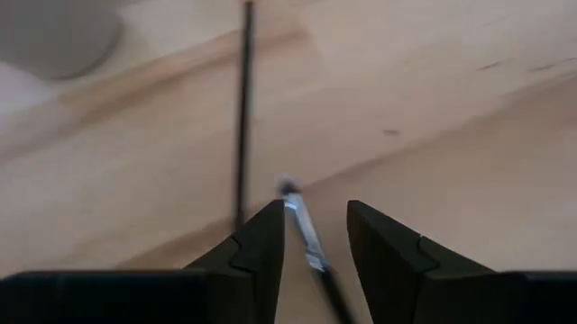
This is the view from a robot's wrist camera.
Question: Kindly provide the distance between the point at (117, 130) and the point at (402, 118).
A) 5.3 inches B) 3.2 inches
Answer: A

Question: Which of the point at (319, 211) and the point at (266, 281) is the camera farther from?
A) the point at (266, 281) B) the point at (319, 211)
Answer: B

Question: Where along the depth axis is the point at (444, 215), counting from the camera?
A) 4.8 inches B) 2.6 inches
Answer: A

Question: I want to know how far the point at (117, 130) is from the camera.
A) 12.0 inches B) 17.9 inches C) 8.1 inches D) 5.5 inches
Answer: D

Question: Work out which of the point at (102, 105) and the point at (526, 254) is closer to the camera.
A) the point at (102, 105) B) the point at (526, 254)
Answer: B

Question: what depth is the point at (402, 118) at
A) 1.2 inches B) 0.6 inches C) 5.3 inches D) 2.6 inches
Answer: C

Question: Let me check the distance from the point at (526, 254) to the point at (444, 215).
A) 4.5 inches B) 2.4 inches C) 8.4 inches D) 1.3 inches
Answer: D

